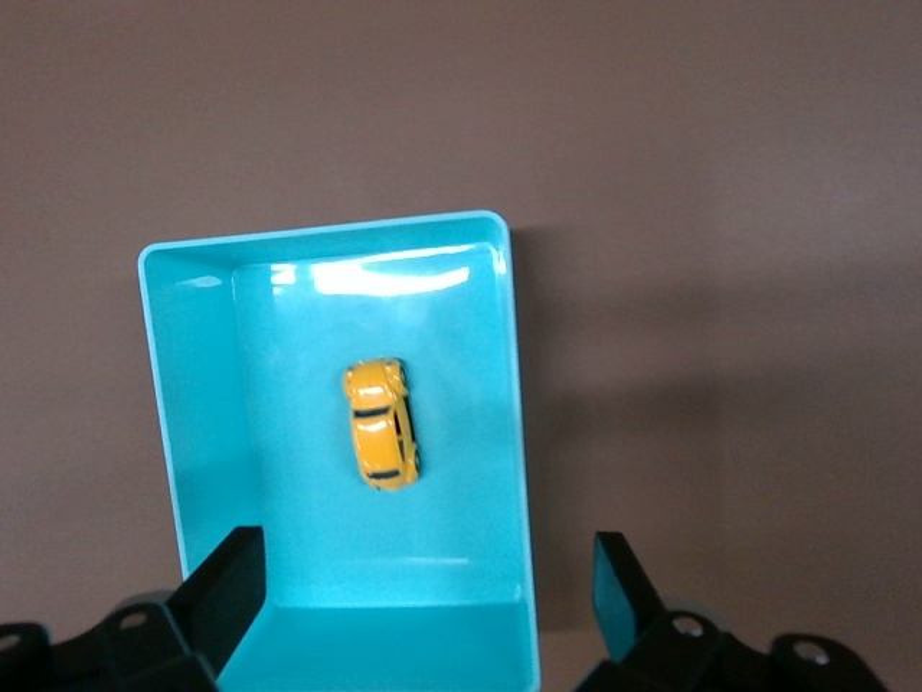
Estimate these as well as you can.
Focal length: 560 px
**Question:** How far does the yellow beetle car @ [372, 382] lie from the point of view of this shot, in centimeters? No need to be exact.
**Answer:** Somewhere near 43 cm.

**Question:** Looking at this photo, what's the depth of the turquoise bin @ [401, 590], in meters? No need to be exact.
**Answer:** I'd estimate 0.48 m.

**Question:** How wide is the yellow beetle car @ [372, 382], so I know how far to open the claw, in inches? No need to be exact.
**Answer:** My estimate is 2 in.

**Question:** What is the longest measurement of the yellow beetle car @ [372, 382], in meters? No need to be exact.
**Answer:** Somewhere around 0.10 m.

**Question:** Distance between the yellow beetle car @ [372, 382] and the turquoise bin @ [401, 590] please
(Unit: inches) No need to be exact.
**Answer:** Roughly 7 in in a straight line.

